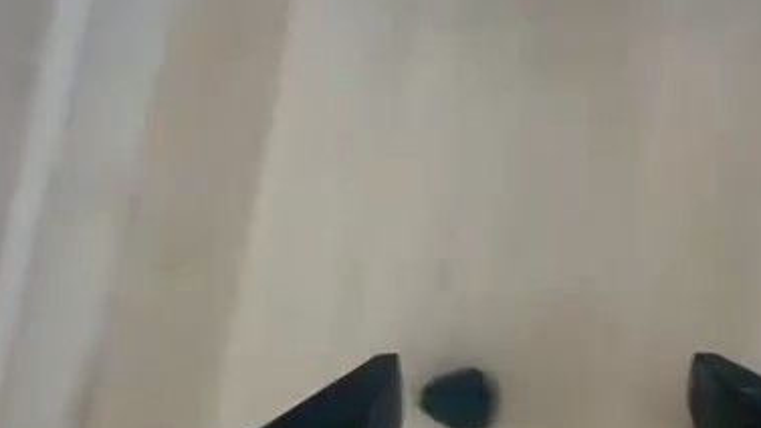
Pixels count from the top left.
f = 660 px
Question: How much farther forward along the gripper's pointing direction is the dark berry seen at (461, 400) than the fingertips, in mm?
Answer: approximately 105 mm

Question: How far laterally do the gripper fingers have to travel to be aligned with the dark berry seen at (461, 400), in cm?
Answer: 1.4 cm to the left

